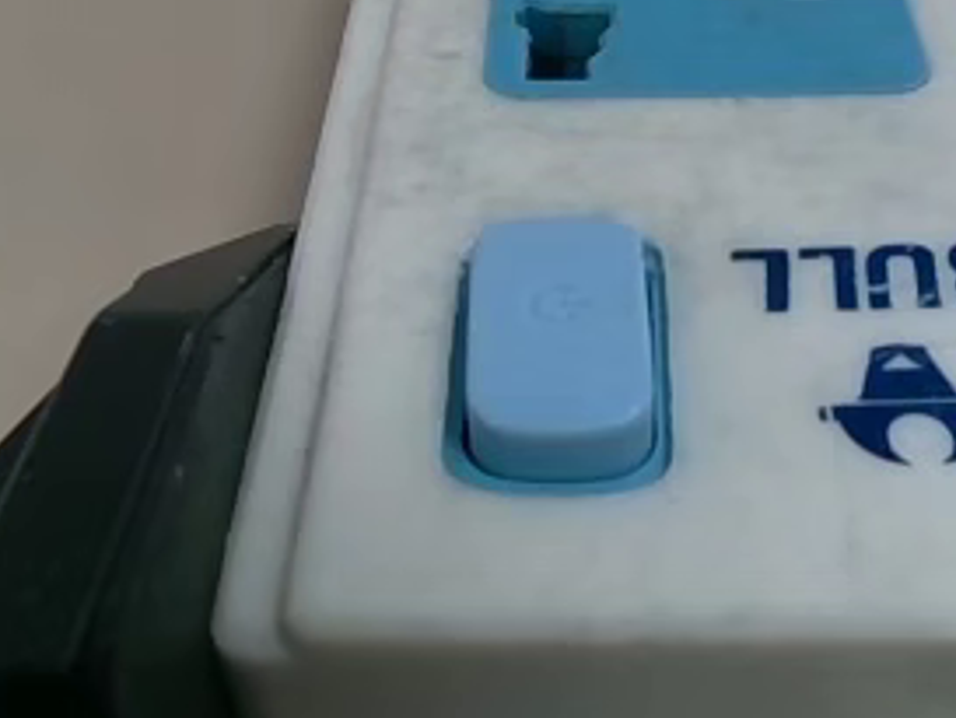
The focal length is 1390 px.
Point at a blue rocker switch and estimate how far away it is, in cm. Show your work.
Pixel: (562, 351)
Opposite edges: (453, 355), (667, 355)
Size in pixels = 667 - 453 = 214 px
Physical size: about 1.2 cm
Depth = focal length * physical size / size in pixels = 1390 * 1.2 / 214 = 7.8 cm
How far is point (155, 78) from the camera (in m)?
0.156
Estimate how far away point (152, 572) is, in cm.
6.5
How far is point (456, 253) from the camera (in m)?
0.089
